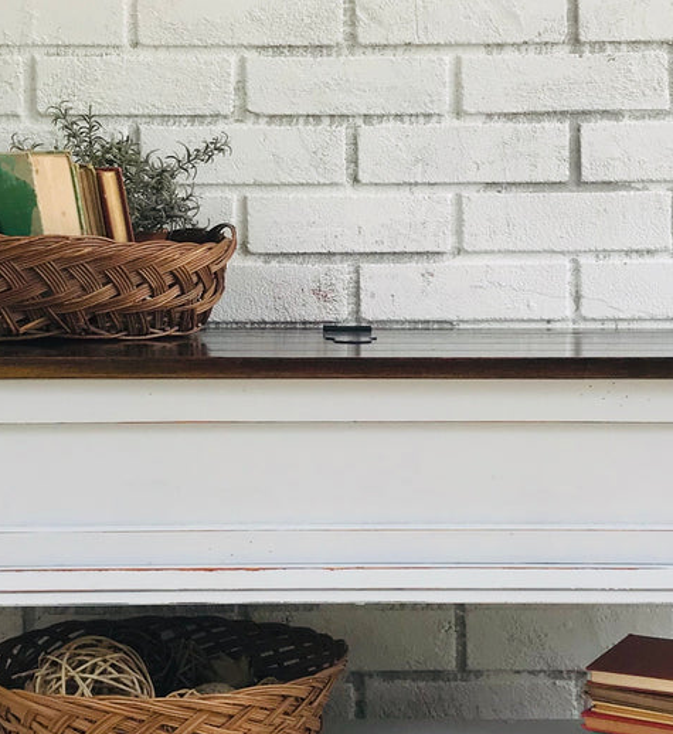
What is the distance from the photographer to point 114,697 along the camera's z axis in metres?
1.65

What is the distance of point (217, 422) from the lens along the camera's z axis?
1.55 meters

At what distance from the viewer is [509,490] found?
62.6 inches

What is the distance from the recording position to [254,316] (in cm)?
212

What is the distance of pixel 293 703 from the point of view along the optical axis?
5.62ft

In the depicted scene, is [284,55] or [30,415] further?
[284,55]

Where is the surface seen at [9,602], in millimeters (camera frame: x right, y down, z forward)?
(-357, 258, 1602)

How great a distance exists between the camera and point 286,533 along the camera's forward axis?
1.59 metres

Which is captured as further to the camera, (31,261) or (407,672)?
(407,672)

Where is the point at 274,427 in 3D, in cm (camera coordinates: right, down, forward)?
(-7, 6, 156)

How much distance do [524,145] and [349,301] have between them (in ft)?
1.09

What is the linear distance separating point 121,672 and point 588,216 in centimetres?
92

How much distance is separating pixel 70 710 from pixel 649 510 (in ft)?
2.24

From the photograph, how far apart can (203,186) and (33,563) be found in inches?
28.1

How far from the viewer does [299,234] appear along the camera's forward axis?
2.12m

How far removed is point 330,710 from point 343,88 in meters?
0.89

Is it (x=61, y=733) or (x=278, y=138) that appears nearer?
(x=61, y=733)

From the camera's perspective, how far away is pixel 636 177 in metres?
2.12

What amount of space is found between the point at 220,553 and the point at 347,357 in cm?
26

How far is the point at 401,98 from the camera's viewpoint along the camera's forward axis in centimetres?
212

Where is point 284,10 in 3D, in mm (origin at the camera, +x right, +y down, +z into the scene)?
(-74, -503, 2117)
